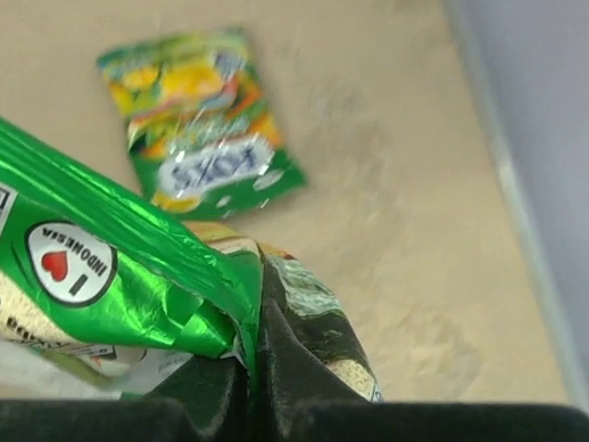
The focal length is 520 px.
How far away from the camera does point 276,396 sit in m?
0.077

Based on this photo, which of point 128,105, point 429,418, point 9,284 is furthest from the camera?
point 128,105

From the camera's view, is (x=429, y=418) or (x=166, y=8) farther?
(x=166, y=8)

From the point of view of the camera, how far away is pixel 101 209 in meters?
0.096

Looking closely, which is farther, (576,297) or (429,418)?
(576,297)

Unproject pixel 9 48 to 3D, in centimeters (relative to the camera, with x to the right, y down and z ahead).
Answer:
(-25.6, -15.5, 45.9)

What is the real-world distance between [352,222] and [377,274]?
0.167 feet

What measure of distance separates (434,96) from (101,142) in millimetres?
317

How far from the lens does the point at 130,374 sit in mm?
111

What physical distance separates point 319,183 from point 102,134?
196 mm

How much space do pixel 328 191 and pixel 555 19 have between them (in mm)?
247

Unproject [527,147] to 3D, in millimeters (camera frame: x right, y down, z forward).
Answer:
(227, -71, 530)

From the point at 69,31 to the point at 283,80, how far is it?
201mm

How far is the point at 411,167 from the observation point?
49.7 centimetres

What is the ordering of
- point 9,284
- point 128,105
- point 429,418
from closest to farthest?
point 429,418
point 9,284
point 128,105

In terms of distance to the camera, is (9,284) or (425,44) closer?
(9,284)

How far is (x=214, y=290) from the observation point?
0.098 meters

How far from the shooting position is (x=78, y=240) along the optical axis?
9.8 centimetres

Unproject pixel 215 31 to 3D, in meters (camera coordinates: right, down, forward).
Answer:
(-0.075, -0.179, 0.499)

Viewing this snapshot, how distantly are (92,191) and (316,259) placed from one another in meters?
0.368

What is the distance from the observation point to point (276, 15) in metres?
0.515

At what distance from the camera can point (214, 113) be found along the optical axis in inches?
17.35

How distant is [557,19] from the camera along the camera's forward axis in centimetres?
47.5
